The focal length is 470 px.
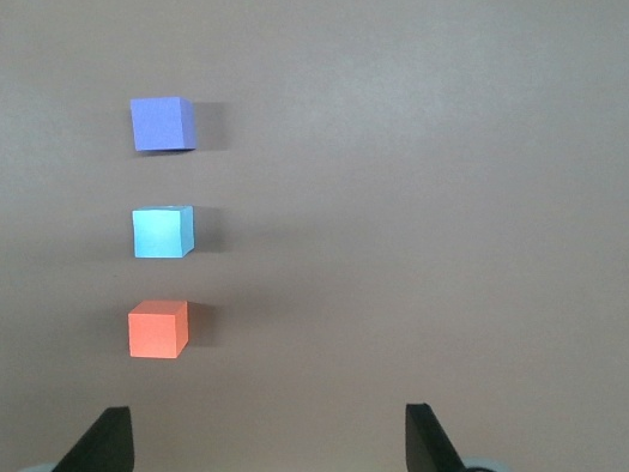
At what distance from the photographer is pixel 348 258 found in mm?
629

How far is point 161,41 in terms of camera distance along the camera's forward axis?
580 millimetres

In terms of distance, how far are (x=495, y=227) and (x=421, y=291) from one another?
0.425ft

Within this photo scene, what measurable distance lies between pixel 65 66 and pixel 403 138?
0.444 meters

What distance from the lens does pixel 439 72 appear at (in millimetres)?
585

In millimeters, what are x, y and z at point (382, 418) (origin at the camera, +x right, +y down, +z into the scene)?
(99, 266, 670)

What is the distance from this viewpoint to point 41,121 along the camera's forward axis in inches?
23.56

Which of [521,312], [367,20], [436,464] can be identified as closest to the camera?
[436,464]

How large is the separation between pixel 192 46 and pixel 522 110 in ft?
1.394

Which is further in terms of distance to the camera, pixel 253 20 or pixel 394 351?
pixel 394 351

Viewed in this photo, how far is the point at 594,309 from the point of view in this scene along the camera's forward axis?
63.8 centimetres

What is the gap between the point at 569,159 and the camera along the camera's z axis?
60.3 cm

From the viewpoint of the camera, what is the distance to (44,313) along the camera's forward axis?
646 millimetres

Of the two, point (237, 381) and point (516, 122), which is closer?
point (516, 122)

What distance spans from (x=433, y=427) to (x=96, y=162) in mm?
599

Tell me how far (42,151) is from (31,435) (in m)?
0.429

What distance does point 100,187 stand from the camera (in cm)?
61.4

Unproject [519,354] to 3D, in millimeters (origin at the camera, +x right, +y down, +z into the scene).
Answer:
(286, 165, 650)

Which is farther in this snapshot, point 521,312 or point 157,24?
point 521,312

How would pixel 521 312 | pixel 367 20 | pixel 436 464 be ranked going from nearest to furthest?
1. pixel 436 464
2. pixel 367 20
3. pixel 521 312

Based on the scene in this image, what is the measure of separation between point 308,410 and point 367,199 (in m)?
0.316

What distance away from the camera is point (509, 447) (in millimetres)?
676

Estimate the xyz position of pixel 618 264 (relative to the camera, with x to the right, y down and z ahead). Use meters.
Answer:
(0.407, 0.038, 0.627)
